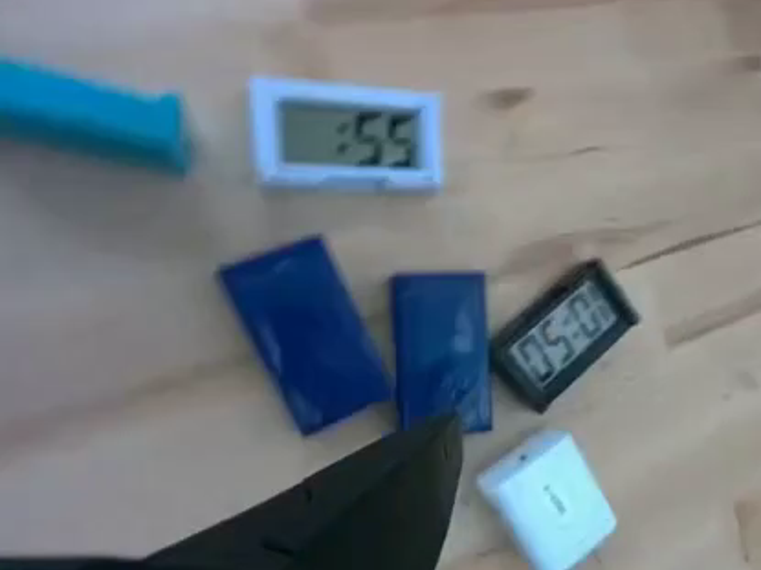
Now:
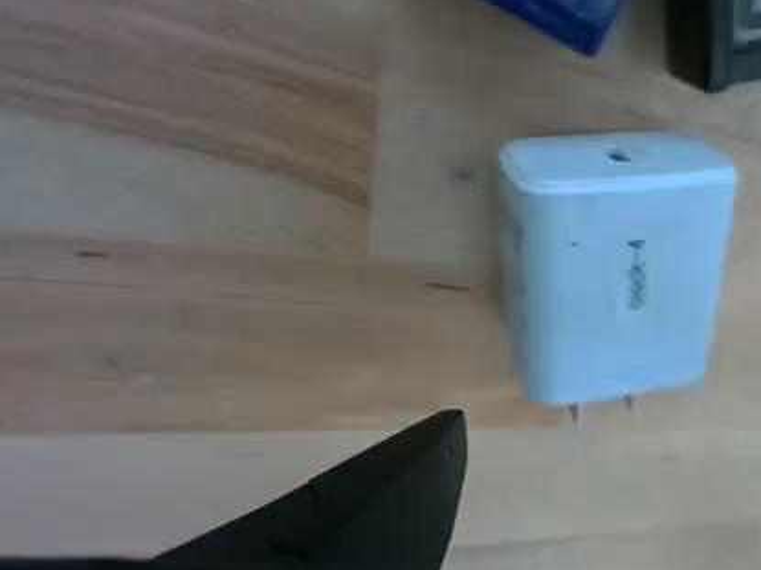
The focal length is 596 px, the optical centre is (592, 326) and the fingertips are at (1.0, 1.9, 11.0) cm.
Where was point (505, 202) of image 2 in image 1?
[486, 503]
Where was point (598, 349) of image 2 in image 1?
[559, 538]
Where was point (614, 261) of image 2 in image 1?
[542, 499]
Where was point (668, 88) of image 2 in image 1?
[528, 417]
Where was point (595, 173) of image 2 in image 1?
[515, 469]
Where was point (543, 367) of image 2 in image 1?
[541, 560]
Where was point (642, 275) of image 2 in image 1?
[557, 498]
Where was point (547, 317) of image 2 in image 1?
[529, 539]
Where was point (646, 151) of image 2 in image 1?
[531, 448]
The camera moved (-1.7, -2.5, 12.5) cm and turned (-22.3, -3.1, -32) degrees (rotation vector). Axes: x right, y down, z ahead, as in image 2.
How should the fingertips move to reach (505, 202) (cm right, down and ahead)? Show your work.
Same point in image 1: (486, 503)
Lens distortion: small
Corrected for the turn = (486, 503) rotated by (22.3, 3.1, 32) degrees = (507, 205)
Shift in y = 205 − 202 = 3 px, too small to triangulate
Depth ≈ 10.0 cm
Right of the camera = (x − centre x) × depth / focal length = (505 − 592) × 10.0 / 596 = -1.5 cm
Down from the camera = (y − centre y) × depth / focal length = (202 − 326) × 10.0 / 596 = -2.1 cm
From the fingertips = (right, down, depth) − fingertips = (-1.5, -2.1, 10.0) − (1.0, 1.9, 11.0) = (-2.5, -4.0, -1.0) cm
If I closed now, would that point be between the fingertips? no
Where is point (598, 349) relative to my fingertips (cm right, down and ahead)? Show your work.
Same point in image 1: (559, 538)
Lens distortion: small
Corrected for the turn = (559, 538) rotated by (22.3, 3.1, 32) degrees = (551, 271)
Shift in y = 271 − 349 = -78 px
Pixels from centre = 271 − 326 = -55 px
Depth = (focal length × move down − pixels from centre × move ahead) / shift = (596 × (-2.5) − (-55) × 12.5) / (-78) = (-1490 − (-687.5)) / (-78) = -802.5 / (-78) = 10.3 cm
Right of the camera = (x − centre x) × depth / focal length = (598 − 592) × 10.3 / 596 = 0.1 cm
Down from the camera = (y − centre y) × depth / focal length = (349 − 326) × 10.3 / 596 = 0.4 cm
From the fingertips = (right, down, depth) − fingertips = (0.1, 0.4, 10.3) − (1.0, 1.9, 11.0) = (-0.9, -1.5, -0.7) cm
If I closed now, would that point be between the fingertips? maybe
